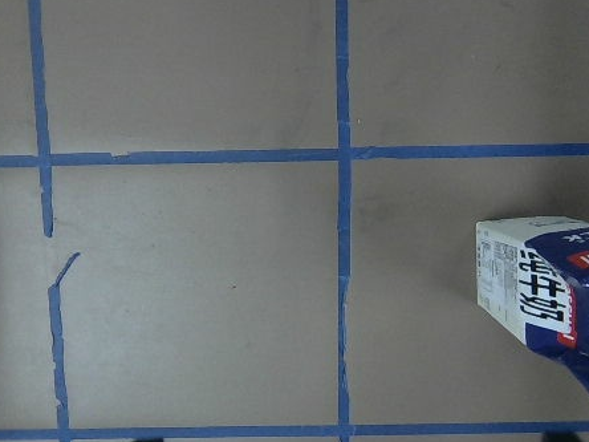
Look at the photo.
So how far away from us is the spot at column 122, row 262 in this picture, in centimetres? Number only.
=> 52
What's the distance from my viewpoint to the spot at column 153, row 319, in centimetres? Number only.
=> 53
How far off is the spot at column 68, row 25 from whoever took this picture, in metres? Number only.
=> 0.49
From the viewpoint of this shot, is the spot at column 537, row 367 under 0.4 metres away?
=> No
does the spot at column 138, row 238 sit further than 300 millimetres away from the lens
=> Yes
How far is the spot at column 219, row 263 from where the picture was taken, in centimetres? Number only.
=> 52
